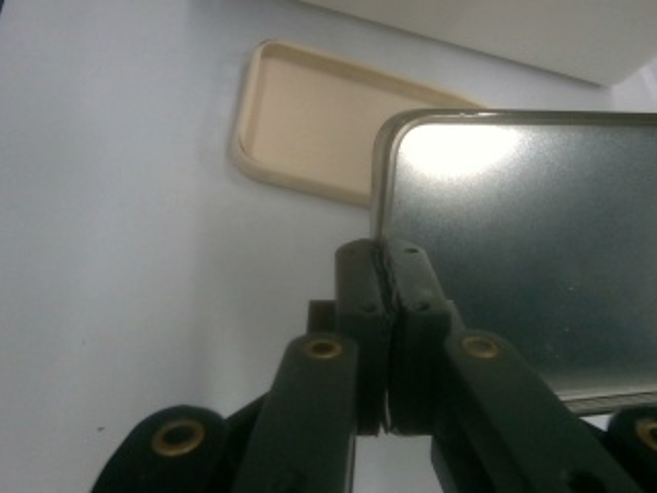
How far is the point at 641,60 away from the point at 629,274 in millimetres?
274

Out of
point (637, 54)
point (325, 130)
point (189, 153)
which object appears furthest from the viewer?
point (637, 54)

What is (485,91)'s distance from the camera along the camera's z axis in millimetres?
276

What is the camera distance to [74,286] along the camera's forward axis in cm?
16.1

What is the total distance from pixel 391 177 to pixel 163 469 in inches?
2.72

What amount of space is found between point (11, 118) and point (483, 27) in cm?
25.1

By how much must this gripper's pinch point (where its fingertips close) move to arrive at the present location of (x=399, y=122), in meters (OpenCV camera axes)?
(0.004, -0.033, -0.016)

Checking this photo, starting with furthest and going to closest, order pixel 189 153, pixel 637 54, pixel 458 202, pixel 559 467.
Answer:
pixel 637 54
pixel 189 153
pixel 458 202
pixel 559 467

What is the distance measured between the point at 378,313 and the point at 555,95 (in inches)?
11.46

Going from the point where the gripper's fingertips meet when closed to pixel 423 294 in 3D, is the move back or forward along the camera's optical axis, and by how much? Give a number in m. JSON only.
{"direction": "back", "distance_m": 0.038}

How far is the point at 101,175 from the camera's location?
7.10 inches

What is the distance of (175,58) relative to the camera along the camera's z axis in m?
0.21

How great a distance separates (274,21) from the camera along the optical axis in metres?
0.24

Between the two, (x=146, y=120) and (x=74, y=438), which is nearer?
(x=74, y=438)

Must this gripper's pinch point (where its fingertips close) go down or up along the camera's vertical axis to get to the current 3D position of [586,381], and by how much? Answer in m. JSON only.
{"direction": "down", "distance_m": 0.027}

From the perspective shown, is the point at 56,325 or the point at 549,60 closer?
the point at 56,325

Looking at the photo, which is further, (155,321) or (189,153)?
(189,153)

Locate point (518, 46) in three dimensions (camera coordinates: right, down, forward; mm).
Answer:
(121, -128, 280)

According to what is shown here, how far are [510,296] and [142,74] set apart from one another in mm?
187

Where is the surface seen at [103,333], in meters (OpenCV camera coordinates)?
(-0.079, 0.031, 0.157)

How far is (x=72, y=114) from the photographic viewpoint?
0.19m

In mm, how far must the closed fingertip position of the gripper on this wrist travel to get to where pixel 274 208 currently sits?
95

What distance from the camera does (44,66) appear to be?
192 mm

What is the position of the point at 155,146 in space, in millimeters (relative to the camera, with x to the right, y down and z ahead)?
(-74, -43, 192)

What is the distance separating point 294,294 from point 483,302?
0.10m

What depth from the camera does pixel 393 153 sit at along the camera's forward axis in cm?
9.6

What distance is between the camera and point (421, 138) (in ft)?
0.32
